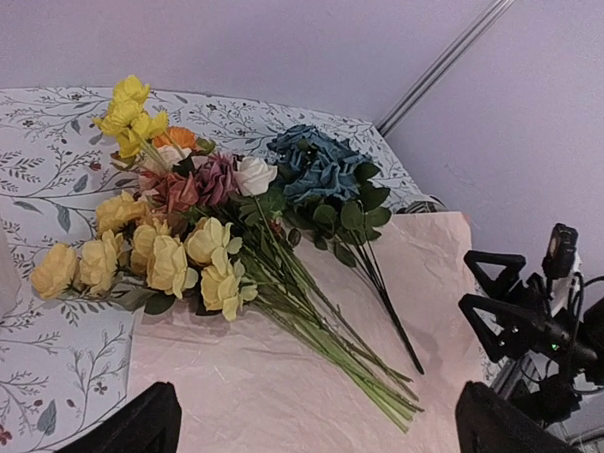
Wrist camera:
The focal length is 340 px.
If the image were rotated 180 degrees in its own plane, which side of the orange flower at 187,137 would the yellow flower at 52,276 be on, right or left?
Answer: Right
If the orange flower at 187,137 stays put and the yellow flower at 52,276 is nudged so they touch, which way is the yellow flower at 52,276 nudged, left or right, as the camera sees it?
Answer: Right
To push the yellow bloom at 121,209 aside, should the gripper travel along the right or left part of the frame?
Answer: Left
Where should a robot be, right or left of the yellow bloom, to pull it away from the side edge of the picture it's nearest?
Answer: Right
